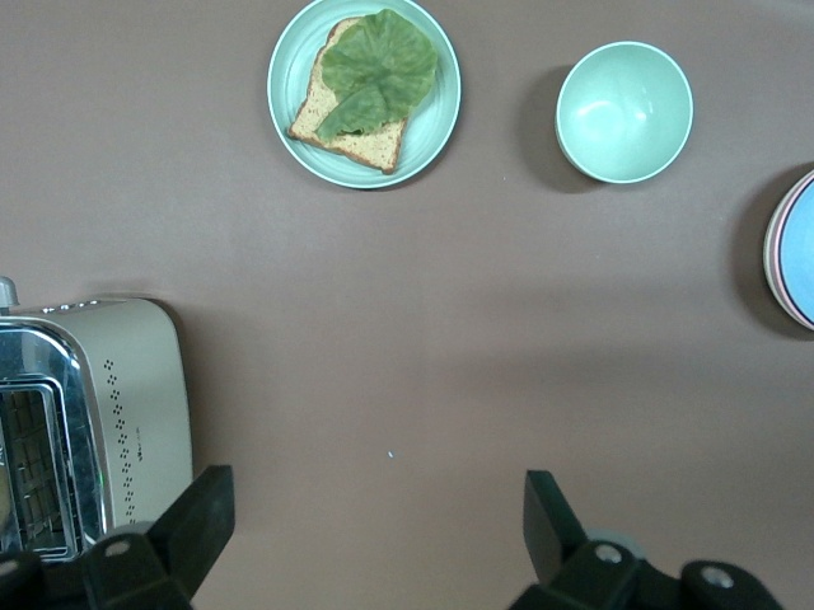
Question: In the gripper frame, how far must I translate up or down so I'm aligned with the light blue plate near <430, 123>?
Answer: up by 0.228m

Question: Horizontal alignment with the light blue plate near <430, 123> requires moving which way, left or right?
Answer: right

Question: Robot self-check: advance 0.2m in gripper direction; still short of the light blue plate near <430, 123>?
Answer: yes

